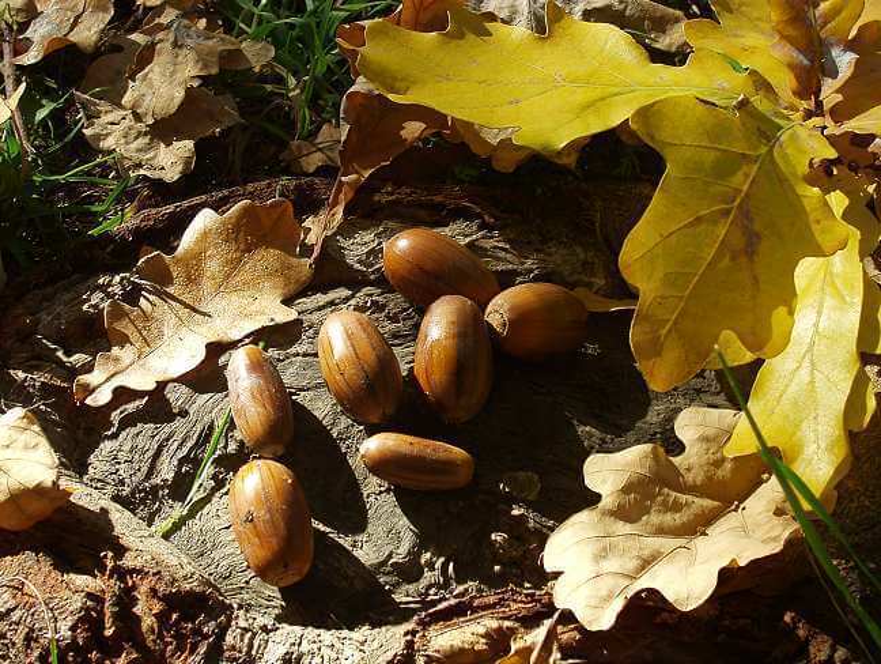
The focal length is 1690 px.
Q1. Please compute the straight-line distance between the dry leaf at 666,523 and the acorn at 454,358.
A: 0.06 m B: 0.12 m
A1. A: 0.06 m

Q2. What's the difference between how far the point at 520,185 is and how far the yellow oak leaf at 816,369 is from the camera?
A: 0.03 m B: 0.07 m C: 0.01 m D: 0.02 m
A2. B: 0.07 m

Q3. Who's closer to the camera, the point at 279,57 or the acorn at 454,358?
A: the point at 279,57 B: the acorn at 454,358
A3. B: the acorn at 454,358

Q4. Could you estimate how far the dry leaf at 666,523 is from the camera?
A: 0.04 m B: 0.08 m C: 0.34 m D: 0.16 m
A4. C: 0.34 m

